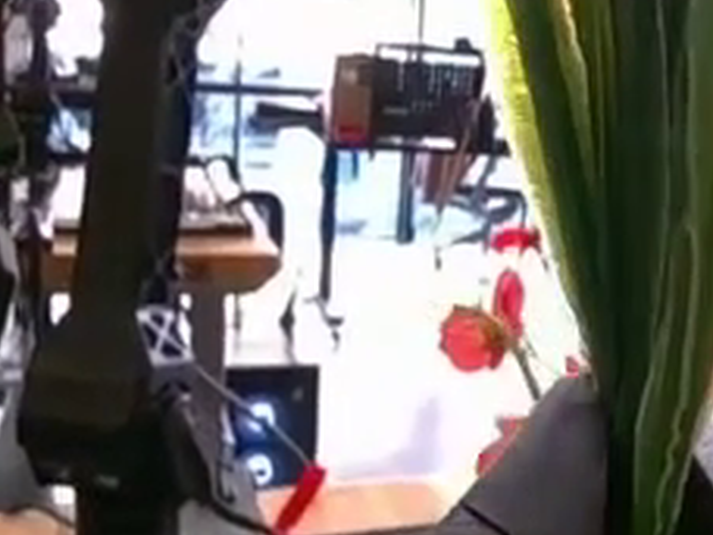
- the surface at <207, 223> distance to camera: 4.8 ft.
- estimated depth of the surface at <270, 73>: 11.8 ft.
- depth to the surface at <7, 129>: 6.4 ft.
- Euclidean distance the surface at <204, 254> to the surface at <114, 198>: 2.7 ft.
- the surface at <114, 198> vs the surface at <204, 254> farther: The surface at <204, 254>.
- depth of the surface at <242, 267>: 4.5 ft.
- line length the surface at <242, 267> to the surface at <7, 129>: 2.6 ft.
